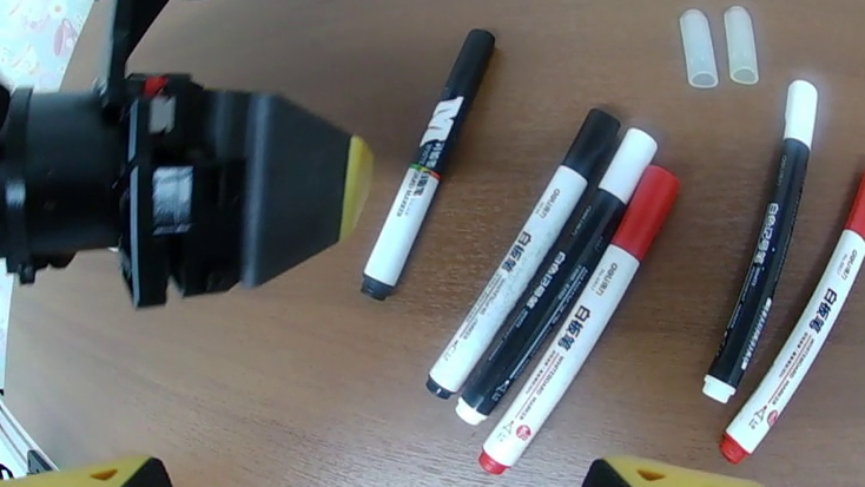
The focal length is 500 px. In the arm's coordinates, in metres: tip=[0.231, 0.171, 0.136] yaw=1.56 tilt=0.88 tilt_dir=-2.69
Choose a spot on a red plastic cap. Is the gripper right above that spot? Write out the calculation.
Red plastic cap: pixel (732, 451)
Spot straight below the gripper: (527, 425)
Error right in the picture ≈ 0.087 m
Error up in the picture ≈ -0.020 m
Picture right, in the arm's axes = (cos(yaw), sin(yaw)) = (cos(1.56), sin(1.56)) = (0.011, 1.000)
Picture up, in the arm's axes = (-sin(yaw), cos(yaw)) = (-1.000, 0.011)
Move = error right * picture right + error up * picture up = 0.087 * (0.011, 1.000) + (-0.020) * (-1.000, 0.011) = (0.021, 0.087) m
Goal = tip + move = (0.231, 0.171) + (0.021, 0.087) = (0.252, 0.258) m
Length of the move = sqrt(0.021^2 + 0.087^2) = 0.089 m
Lined up (within 0.02 m)? 0.089 >= 0.02, so no
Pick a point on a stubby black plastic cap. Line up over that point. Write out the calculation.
Stubby black plastic cap: pixel (595, 142)
Spot straight below the gripper: (527, 425)
Error right in the picture ≈ 0.039 m
Error up in the picture ≈ 0.114 m
Picture right, in the arm's axes = (cos(yaw), sin(yaw)) = (cos(1.56), sin(1.56)) = (0.011, 1.000)
Picture up, in the arm's axes = (-sin(yaw), cos(yaw)) = (-1.000, 0.011)
Move = error right * picture right + error up * picture up = 0.039 * (0.011, 1.000) + 0.114 * (-1.000, 0.011) = (-0.114, 0.040) m
Goal = tip + move = (0.231, 0.171) + (-0.114, 0.040) = (0.117, 0.211) m
Length of the move = sqrt((-0.114)^2 + 0.040^2) = 0.121 m
Lined up to begin with (within 0.02 m)? 0.121 >= 0.02, so no
